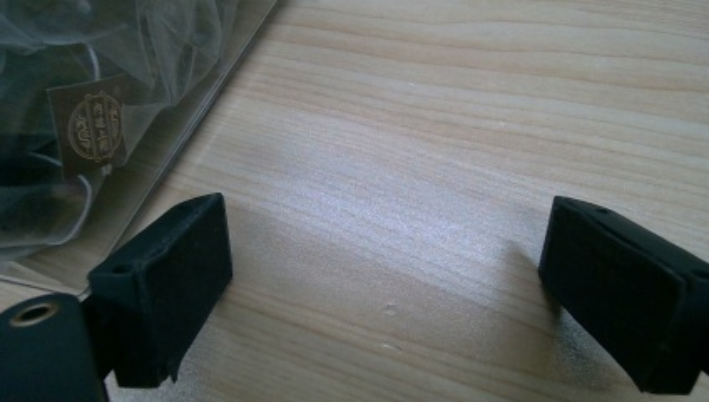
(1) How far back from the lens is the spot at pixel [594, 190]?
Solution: 11.6 cm
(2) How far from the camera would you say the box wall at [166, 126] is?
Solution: 13.4 cm
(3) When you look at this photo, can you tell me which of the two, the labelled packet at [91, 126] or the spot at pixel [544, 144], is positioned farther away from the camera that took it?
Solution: the spot at pixel [544, 144]
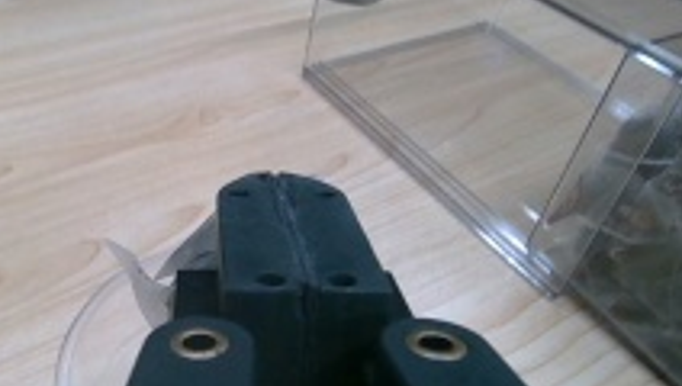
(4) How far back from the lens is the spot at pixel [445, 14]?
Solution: 30.9 cm
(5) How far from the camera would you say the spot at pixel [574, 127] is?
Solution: 27.6 cm
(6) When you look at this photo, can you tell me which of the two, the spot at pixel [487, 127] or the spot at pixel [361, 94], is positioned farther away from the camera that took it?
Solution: the spot at pixel [361, 94]
